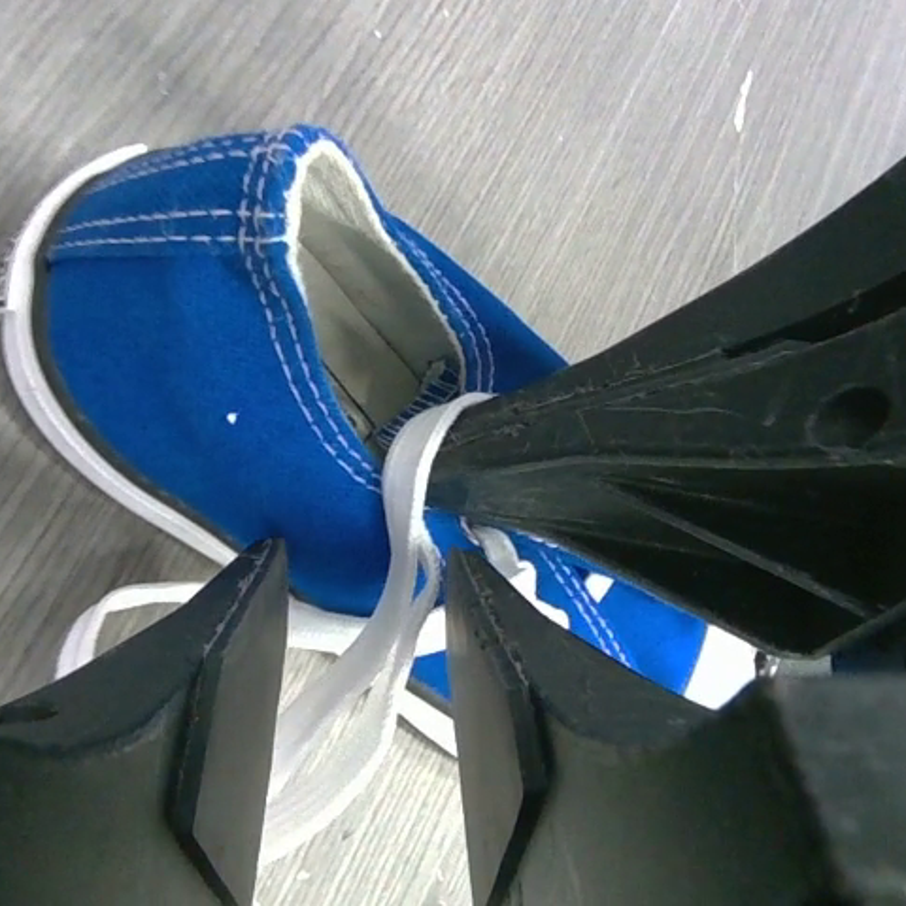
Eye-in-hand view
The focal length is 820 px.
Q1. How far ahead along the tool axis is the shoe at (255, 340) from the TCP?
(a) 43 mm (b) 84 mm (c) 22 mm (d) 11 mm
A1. (d) 11 mm

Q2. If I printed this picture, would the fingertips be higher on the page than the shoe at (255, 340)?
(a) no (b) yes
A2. (a) no

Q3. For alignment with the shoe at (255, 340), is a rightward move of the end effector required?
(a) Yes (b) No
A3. (b) No

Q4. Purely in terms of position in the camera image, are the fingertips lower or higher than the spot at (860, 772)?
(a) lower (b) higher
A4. (b) higher

